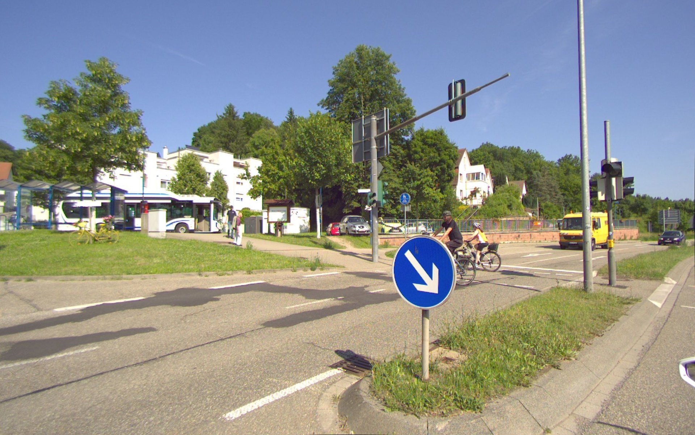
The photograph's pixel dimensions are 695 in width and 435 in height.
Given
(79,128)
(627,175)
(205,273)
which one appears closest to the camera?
(627,175)

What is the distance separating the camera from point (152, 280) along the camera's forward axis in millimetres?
9892

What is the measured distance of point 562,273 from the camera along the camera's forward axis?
1169cm

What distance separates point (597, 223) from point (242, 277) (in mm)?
28117

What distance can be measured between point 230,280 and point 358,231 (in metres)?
16.3

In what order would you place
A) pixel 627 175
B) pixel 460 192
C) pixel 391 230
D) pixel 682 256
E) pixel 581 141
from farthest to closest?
pixel 460 192 > pixel 391 230 > pixel 682 256 > pixel 627 175 > pixel 581 141

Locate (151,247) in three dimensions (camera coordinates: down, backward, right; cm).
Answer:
(107, -1447, -806)

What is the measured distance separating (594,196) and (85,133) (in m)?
19.6

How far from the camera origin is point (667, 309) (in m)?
6.64

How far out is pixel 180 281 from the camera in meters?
9.42

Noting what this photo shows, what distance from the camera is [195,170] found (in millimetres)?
36774

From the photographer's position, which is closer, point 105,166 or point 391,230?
point 105,166

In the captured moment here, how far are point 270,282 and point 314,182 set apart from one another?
42.1ft

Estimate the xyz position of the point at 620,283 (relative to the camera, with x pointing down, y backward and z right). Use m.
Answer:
(1.61, -9.49, 7.21)

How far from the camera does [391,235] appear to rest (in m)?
24.7

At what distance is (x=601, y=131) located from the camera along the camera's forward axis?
9.71m

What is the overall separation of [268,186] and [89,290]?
647 inches

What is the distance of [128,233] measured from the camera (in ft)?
61.3

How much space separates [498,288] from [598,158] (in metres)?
4.93

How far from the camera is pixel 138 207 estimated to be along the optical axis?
70.7ft

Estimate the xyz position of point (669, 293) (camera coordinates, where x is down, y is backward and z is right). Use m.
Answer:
(1.63, -8.19, 7.34)

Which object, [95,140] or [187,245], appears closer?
[187,245]

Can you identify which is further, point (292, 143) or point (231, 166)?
point (231, 166)
